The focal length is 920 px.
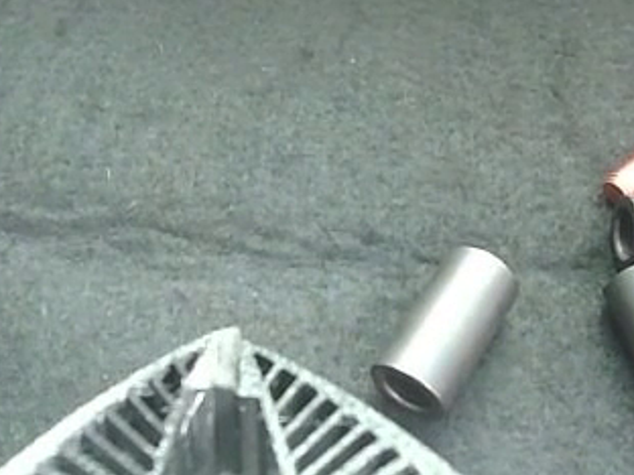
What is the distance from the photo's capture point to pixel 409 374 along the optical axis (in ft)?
0.551

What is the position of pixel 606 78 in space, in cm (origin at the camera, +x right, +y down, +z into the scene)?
(7.1, -3.9, 22.5)

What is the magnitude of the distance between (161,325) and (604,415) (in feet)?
0.298

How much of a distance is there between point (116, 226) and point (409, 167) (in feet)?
0.221

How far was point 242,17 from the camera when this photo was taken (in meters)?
0.235

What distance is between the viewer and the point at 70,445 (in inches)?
4.07

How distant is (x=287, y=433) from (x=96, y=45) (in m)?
0.149

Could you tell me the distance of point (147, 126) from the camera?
0.217 metres

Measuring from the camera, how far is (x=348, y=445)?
106mm

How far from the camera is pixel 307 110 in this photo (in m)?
0.219

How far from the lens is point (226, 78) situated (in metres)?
0.225

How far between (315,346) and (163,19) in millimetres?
99

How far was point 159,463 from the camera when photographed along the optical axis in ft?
0.341

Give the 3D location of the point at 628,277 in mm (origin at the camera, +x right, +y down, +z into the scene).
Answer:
(62, 8, 182)

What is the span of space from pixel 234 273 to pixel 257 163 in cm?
2.9

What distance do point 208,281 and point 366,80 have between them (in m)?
0.066

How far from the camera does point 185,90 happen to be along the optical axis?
22.3cm

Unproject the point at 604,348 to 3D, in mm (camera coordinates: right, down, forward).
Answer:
(59, 23, 188)
